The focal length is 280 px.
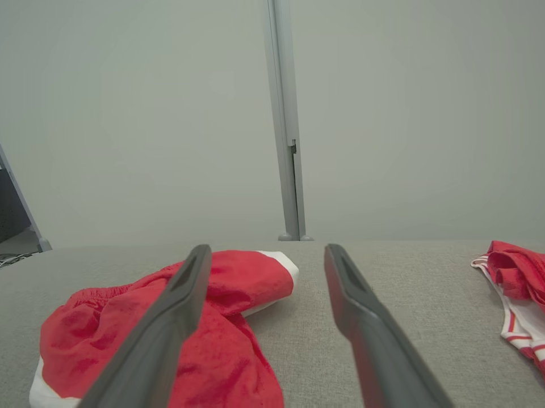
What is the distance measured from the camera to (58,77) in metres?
0.841

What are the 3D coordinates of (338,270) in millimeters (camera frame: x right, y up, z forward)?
(22, -22, 93)

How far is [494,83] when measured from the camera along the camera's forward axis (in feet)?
1.967

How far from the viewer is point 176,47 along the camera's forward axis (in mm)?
738

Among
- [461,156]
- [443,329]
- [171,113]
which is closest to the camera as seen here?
[443,329]

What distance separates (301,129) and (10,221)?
8.126ft

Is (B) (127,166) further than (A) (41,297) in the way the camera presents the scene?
Yes

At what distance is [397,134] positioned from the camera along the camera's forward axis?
0.676 m

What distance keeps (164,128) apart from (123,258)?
45.5 cm

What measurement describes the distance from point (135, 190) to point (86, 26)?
47.3 cm

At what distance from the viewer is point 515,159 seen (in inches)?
24.94

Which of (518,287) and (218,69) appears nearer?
(518,287)

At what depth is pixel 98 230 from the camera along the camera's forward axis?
1016 millimetres

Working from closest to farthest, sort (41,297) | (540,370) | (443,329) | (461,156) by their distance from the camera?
1. (540,370)
2. (443,329)
3. (41,297)
4. (461,156)

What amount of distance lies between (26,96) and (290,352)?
1153 millimetres

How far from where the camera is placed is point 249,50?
703 millimetres

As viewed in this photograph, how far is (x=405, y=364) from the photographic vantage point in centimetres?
6.0

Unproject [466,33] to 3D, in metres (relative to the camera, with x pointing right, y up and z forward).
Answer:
(0.388, 0.342, 0.585)

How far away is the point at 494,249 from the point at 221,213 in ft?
2.244

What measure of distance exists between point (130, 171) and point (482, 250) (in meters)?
0.922

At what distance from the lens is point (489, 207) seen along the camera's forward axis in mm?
678

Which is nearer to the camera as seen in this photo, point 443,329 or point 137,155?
point 443,329

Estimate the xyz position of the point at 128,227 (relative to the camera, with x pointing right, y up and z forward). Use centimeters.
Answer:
(-51.7, -8.4, 97.7)
